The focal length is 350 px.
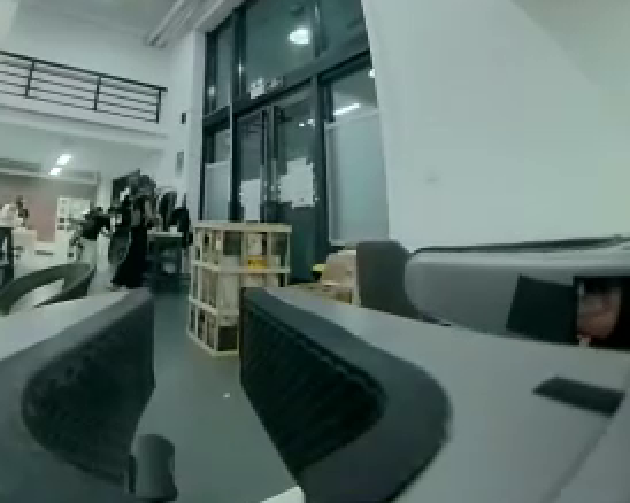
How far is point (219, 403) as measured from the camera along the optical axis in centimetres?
176.2

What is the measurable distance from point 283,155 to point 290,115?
0.481 m

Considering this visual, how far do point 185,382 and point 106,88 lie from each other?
5.391 m

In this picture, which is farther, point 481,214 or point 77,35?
point 77,35

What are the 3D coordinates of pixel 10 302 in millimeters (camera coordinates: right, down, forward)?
(-1251, 333, 1184)

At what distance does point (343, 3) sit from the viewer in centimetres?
329.8

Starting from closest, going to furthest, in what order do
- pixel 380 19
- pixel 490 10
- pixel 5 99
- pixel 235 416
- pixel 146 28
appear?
pixel 235 416 → pixel 490 10 → pixel 380 19 → pixel 5 99 → pixel 146 28

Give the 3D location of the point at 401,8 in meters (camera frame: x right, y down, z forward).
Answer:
(0.852, -1.909, 2.478)

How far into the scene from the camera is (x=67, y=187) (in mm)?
5559

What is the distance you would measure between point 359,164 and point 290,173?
92.2 cm

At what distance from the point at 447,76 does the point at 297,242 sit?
2279 mm

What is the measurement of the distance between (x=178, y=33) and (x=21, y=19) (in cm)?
303.3

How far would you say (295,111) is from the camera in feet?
12.770

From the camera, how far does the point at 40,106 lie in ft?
12.829

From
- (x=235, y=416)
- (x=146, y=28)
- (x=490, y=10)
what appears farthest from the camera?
(x=146, y=28)

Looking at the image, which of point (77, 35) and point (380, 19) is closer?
point (380, 19)

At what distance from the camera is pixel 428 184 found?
260.3cm

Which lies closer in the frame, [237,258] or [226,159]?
[237,258]

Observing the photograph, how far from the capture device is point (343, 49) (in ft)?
10.613

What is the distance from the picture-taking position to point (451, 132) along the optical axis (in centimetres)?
243.2

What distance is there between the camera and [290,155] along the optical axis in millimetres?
3976

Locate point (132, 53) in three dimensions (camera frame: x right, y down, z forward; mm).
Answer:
(-3357, -3626, 5126)

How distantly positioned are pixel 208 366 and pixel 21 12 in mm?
6434
